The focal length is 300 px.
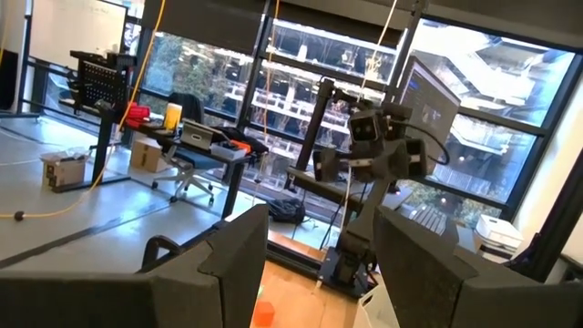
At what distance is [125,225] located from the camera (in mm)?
2362

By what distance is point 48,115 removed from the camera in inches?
151.62

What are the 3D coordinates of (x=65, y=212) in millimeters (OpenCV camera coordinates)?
(-1791, 359, 2274)

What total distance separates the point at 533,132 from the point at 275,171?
9.300ft

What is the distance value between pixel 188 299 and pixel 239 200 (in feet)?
10.621

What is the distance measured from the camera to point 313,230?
10.380 feet

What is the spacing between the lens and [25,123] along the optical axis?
3.660m

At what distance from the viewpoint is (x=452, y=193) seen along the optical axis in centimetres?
334.4

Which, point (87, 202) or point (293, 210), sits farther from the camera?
point (293, 210)

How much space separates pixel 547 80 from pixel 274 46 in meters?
2.911

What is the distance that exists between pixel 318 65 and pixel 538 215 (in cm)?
273.6

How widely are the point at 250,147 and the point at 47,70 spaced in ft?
10.706

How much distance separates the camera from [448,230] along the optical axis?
1244mm

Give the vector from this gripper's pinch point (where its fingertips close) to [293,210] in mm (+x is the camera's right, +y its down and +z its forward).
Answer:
(-16, 448, 3083)

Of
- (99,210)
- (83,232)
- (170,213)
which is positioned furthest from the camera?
(170,213)

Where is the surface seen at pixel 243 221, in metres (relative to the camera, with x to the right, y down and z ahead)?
(-0.015, 0.016, 0.087)

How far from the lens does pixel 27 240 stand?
1.856 m

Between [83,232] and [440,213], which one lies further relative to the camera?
[83,232]

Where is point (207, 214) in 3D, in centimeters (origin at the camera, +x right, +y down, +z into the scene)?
(-88.1, 48.3, 297.5)

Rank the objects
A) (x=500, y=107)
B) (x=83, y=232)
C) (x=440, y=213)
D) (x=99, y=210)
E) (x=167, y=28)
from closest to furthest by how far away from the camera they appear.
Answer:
(x=440, y=213), (x=83, y=232), (x=99, y=210), (x=500, y=107), (x=167, y=28)

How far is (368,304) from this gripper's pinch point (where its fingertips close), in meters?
0.598

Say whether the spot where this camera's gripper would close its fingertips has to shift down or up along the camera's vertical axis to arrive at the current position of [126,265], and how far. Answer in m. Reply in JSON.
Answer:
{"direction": "down", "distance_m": 0.627}

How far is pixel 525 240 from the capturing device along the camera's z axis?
9.574ft

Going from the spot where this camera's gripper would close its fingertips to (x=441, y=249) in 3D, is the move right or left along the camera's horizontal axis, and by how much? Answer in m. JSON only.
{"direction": "right", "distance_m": 0.025}

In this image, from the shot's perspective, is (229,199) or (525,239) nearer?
(229,199)

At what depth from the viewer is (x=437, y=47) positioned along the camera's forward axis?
3.164 metres

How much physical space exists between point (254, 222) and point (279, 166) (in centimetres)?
354.8
